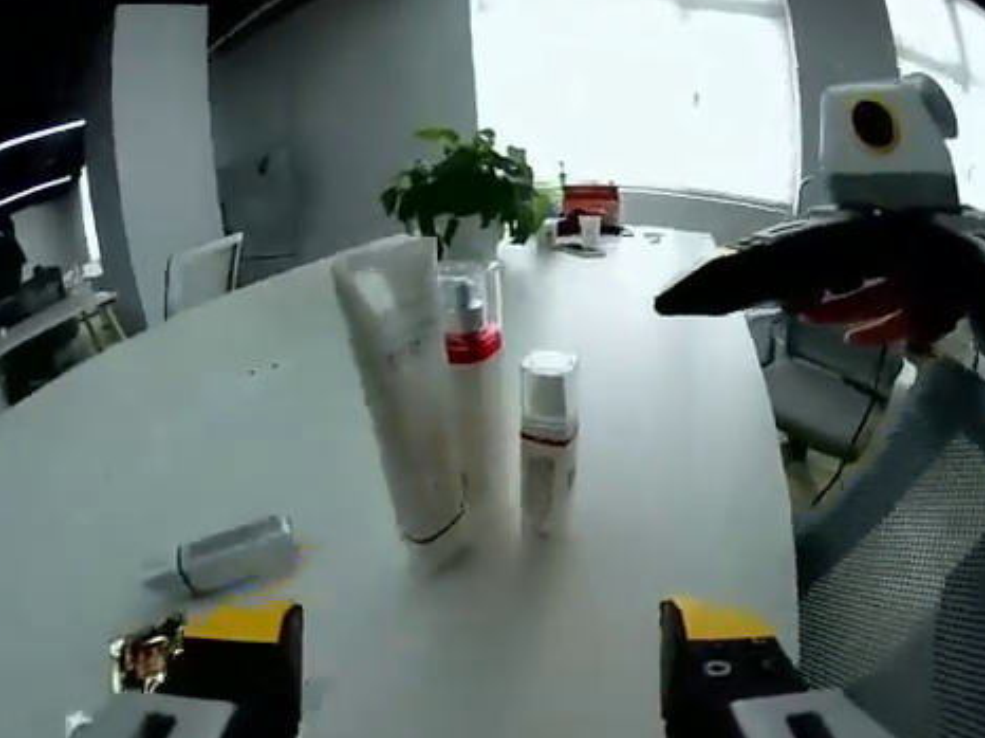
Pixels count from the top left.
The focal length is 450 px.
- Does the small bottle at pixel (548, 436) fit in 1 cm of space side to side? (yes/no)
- No.
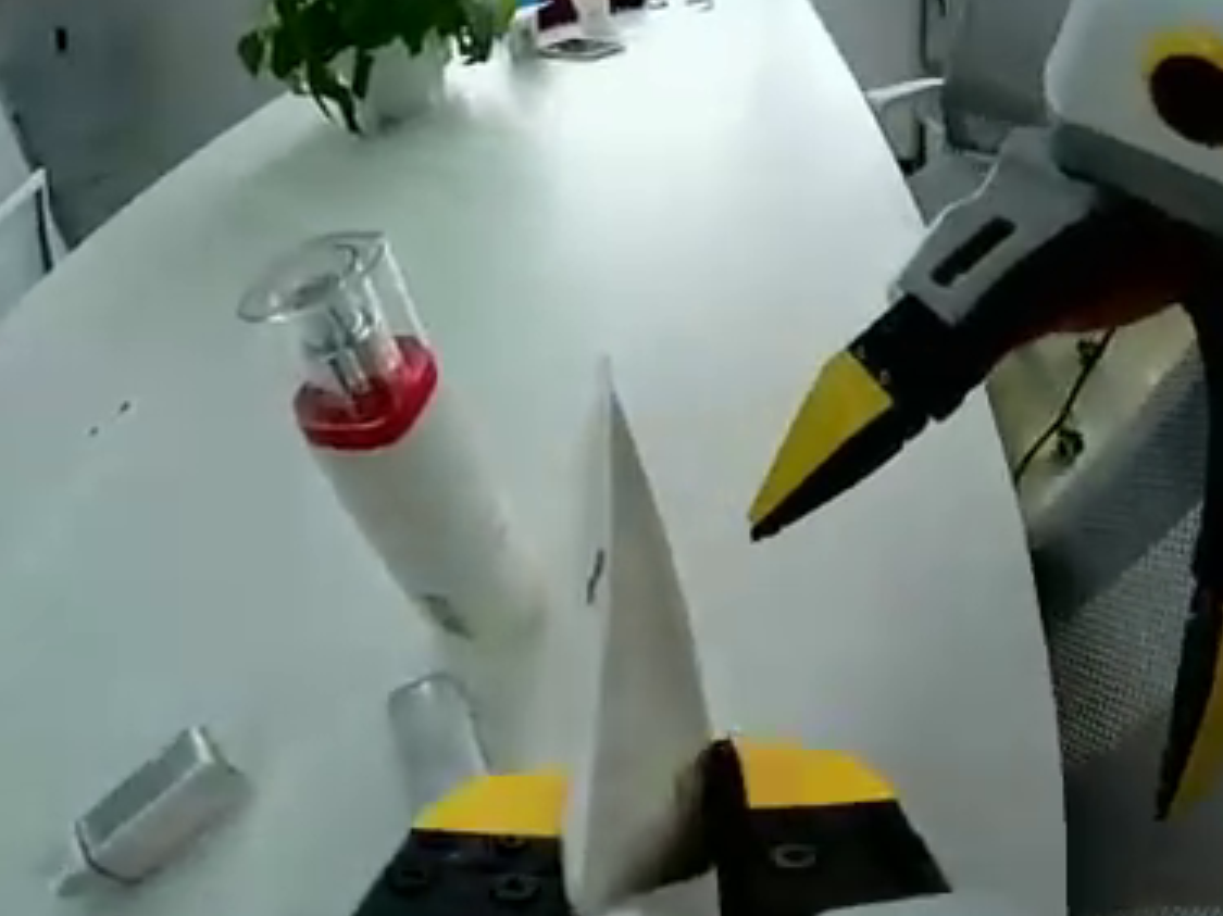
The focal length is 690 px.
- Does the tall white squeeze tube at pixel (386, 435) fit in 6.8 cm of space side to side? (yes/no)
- Yes.
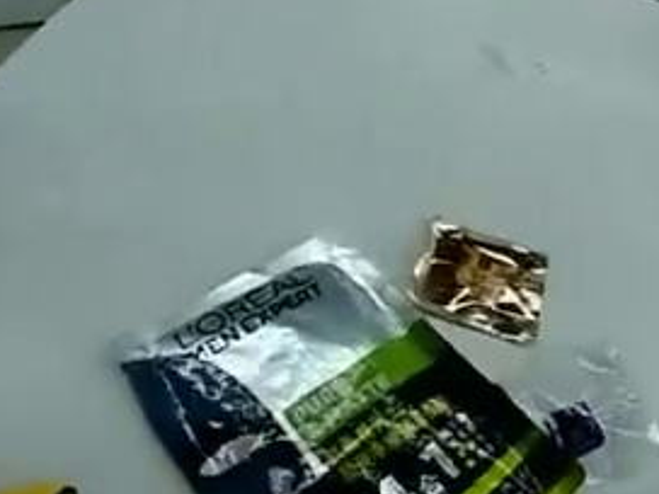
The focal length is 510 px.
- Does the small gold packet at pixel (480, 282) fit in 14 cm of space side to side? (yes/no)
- Yes.
